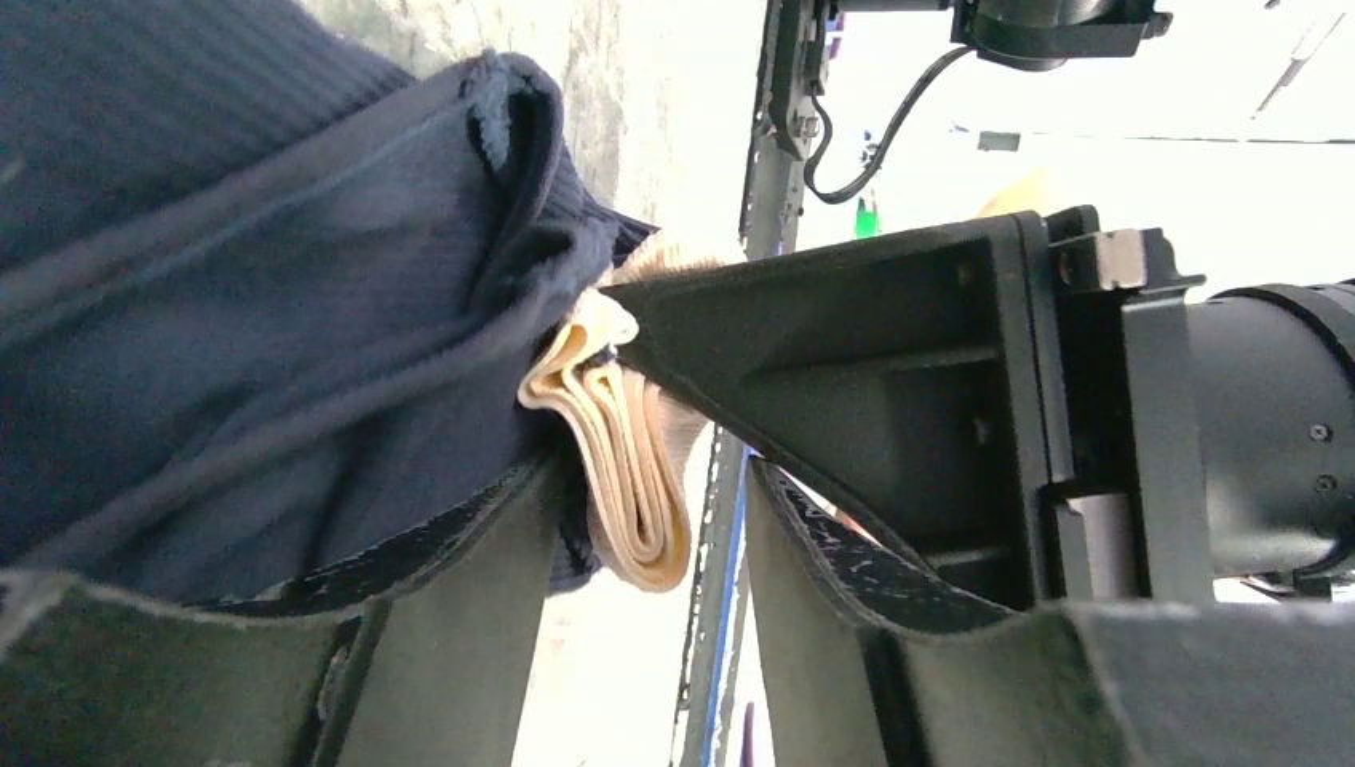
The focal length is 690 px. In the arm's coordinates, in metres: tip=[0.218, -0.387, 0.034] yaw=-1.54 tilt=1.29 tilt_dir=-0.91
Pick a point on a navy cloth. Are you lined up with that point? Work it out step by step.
Navy cloth: at (307, 232)
Where the gripper would land, going straight down: (647, 468)
Gap right in the image ≈ -0.061 m
Gap up in the image ≈ 0.052 m
Image right, in the arm's axes = (cos(yaw), sin(yaw)) = (cos(-1.54), sin(-1.54)) = (0.031, -1.000)
Image up, in the arm's axes = (-sin(yaw), cos(yaw)) = (1.000, 0.031)
Move = gap right · image right + gap up · image up = -0.061 · (0.031, -1.000) + 0.052 · (1.000, 0.031) = (0.050, 0.063) m
Target = tip + move = (0.218, -0.387) + (0.050, 0.063) = (0.268, -0.324) m
Length of the move = √(0.050² + 0.063²) = 0.080 m
Lined up (within 0.02 m)? 0.080 ≥ 0.02, so no
